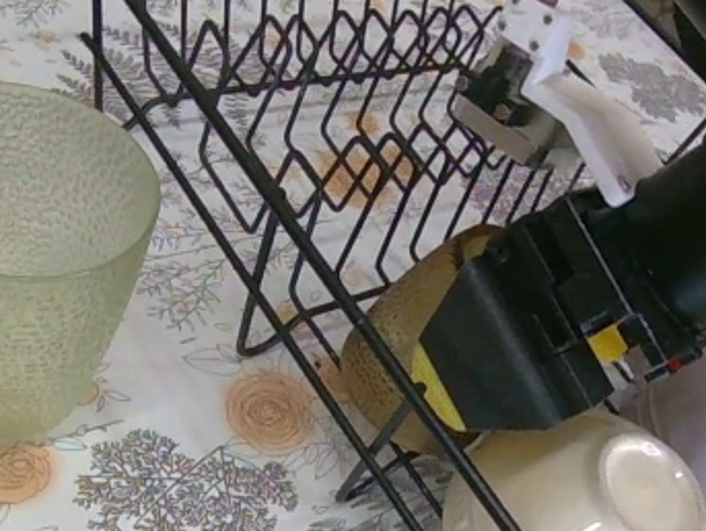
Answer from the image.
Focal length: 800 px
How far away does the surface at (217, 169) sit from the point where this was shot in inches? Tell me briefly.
That's 17.4 in.
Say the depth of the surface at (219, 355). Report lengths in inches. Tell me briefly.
It's about 14.3 in away.
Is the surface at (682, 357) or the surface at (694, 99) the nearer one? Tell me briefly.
The nearer one is the surface at (682, 357).
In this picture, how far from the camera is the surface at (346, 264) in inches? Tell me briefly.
17.0 in, roughly.
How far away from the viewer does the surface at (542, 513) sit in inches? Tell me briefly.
11.0 in from the camera.
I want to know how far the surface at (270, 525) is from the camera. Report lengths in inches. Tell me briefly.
12.5 in or so.
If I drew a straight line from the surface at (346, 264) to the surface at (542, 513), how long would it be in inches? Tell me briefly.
7.5 in or so.
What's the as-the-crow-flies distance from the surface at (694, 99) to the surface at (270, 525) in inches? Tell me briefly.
~23.8 in
